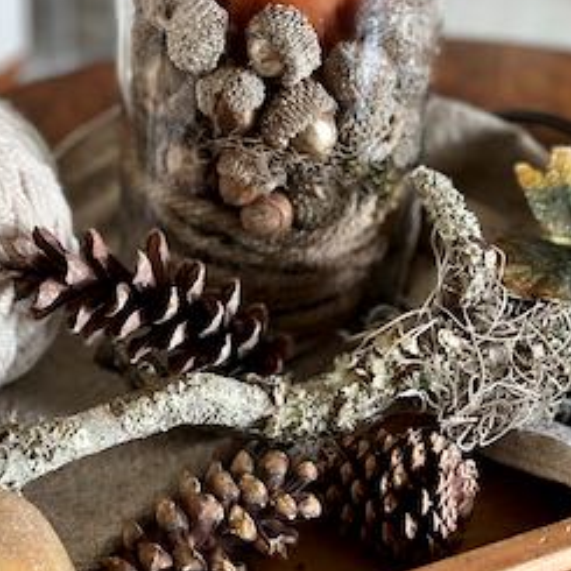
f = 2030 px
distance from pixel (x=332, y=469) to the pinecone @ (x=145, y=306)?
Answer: Approx. 10.0 centimetres.
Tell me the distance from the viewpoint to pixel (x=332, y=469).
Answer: Approx. 81.6 centimetres.
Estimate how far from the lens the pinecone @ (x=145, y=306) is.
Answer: Approx. 82.7 centimetres.
